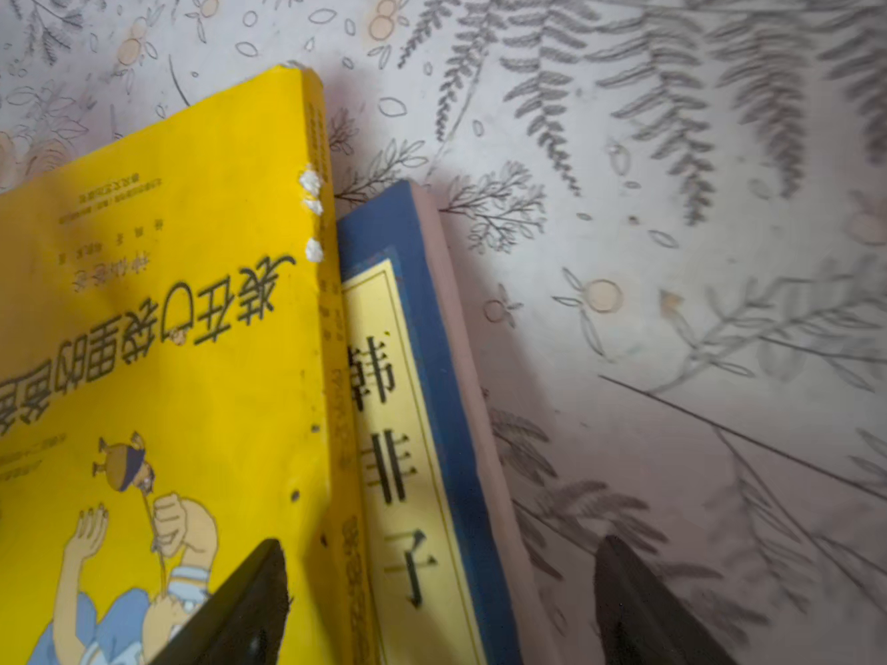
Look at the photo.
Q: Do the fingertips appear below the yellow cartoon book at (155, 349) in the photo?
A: Yes.
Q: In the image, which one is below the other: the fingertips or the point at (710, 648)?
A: The point at (710, 648).
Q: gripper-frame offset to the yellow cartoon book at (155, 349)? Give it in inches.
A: 3.1 to the left, 0.8 up, 1.9 forward
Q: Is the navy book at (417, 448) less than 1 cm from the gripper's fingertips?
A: No.
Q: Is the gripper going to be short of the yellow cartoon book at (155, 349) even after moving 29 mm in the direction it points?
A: Yes.
